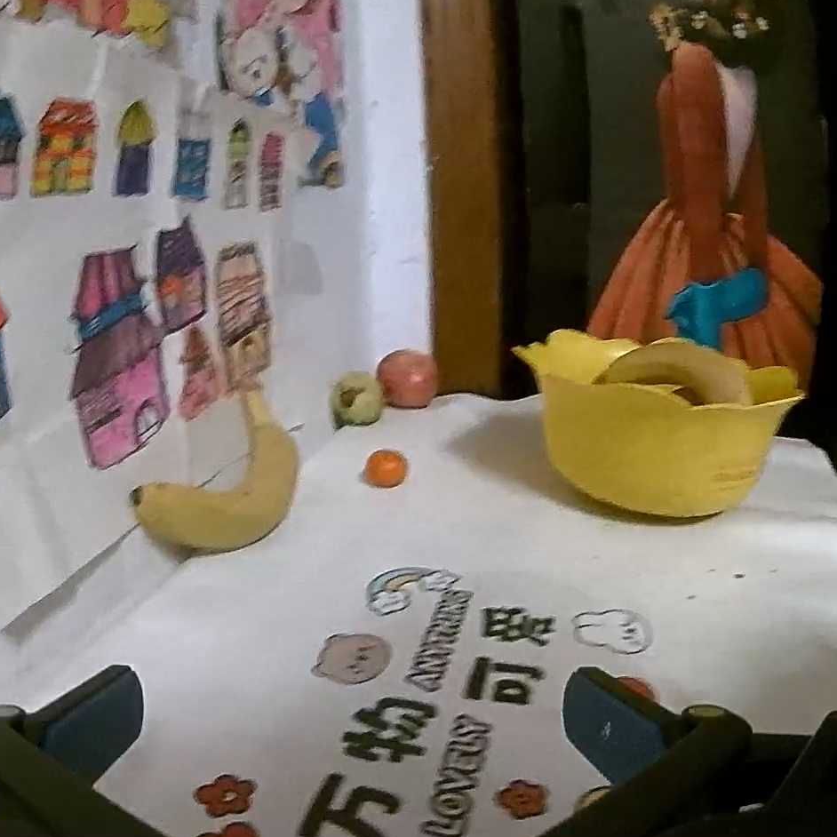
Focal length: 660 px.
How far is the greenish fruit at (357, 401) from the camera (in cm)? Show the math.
Real size ≈ 5.2 cm
Opposite edges: (355, 372), (359, 426)
Apparent size = √((359 − 355)² + (426 − 372)²) = 54 px
Depth = focal length × real size / apparent size = 660 × 5.2 / 54 = 63.6 cm
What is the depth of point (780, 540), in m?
0.39
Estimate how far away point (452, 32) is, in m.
0.57
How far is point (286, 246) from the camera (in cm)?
49.5
